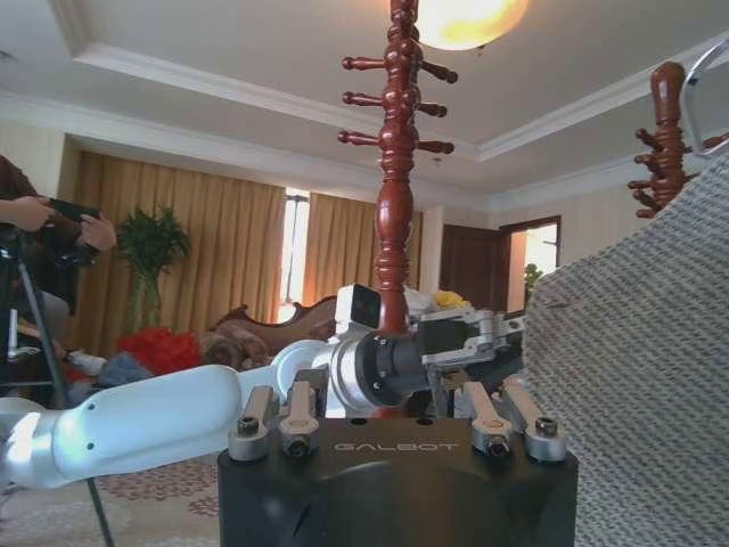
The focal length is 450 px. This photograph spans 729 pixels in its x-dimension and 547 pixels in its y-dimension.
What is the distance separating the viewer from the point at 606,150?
382.4 centimetres

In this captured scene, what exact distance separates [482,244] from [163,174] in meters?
3.61

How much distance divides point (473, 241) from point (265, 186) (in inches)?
97.77

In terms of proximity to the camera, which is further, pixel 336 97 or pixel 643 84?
pixel 336 97

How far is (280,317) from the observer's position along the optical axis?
4933 millimetres

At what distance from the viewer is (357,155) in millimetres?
4558

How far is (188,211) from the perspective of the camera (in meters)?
4.56

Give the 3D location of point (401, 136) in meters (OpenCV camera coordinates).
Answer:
(0.089, -0.298, 0.945)

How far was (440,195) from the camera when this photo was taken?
17.532 feet

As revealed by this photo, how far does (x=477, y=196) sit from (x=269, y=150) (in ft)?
8.57

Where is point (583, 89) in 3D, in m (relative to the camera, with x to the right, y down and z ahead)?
(1.566, -1.310, 3.090)

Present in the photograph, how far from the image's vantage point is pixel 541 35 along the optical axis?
253.9cm

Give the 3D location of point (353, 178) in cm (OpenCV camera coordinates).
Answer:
(-6.1, -108.4, 490.8)

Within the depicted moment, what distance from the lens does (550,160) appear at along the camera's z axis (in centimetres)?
413.8

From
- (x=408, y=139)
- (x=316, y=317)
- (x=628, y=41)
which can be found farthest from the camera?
(x=316, y=317)

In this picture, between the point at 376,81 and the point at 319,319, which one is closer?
the point at 376,81

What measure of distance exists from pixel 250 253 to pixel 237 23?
100.03 inches

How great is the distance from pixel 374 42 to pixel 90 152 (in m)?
3.04

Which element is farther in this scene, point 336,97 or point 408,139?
point 336,97

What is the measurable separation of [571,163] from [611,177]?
1.234 feet

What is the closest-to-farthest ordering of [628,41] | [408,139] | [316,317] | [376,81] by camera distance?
1. [408,139]
2. [628,41]
3. [376,81]
4. [316,317]

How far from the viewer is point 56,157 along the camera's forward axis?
3.76m

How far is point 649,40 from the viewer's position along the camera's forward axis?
2.50 meters
